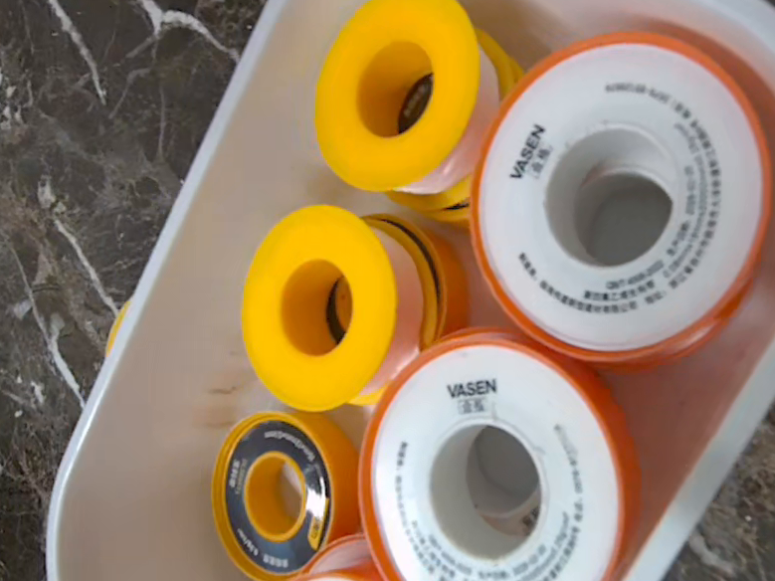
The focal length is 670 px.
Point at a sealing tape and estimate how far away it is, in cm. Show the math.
Pixel: (528, 191)
Edge pixels: (477, 184), (767, 214)
Size in the image = sqrt((767 - 477)^2 + (214 - 184)^2) = 292 px
Real size ≈ 6.9 cm
Distance from the camera = focal length * real size / size in the image = 670 * 6.9 / 292 = 15.8 cm
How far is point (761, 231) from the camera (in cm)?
14.4
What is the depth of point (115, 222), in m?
0.312
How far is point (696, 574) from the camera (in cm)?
19.4
